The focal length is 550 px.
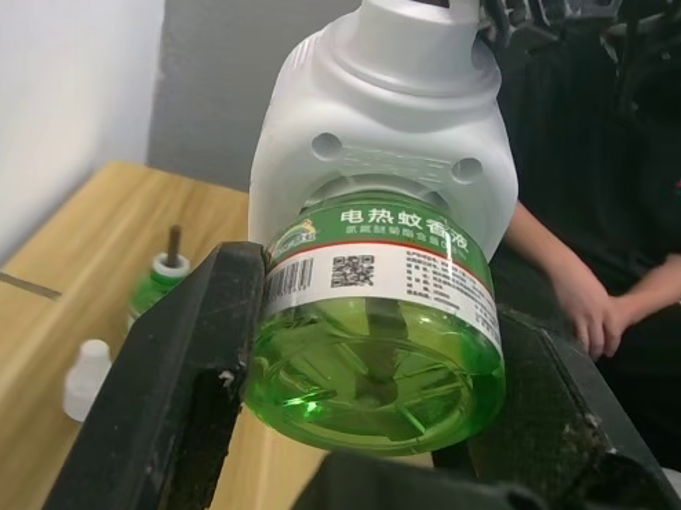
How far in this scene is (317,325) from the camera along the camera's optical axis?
0.074 m

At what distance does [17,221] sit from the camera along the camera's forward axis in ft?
1.171

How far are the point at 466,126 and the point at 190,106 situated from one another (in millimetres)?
594

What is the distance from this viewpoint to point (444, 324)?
73 mm

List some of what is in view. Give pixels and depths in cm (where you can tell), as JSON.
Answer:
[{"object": "small cap", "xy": [87, 376], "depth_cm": 24.3}, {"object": "green bottle", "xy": [375, 350]}, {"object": "heater", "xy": [375, 119], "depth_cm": 9.4}, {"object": "spare bottle", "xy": [157, 288]}]

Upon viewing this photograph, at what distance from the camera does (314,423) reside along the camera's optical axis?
92 mm

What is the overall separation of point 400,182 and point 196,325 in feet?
0.159

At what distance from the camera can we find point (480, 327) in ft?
0.251

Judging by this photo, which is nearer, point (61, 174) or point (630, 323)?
point (61, 174)

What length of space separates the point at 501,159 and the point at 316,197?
0.035 meters

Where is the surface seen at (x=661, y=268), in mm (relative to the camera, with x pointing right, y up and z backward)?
(525, -22, -896)

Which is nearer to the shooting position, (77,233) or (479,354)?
(479,354)

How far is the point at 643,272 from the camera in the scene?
89.8cm

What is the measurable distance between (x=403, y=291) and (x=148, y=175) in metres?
0.474

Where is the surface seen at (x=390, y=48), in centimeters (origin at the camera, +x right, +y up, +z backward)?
(0.9, 3.5, -9.4)

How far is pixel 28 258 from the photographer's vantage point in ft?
1.180

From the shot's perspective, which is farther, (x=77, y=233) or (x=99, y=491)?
(x=77, y=233)

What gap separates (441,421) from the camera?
0.286ft
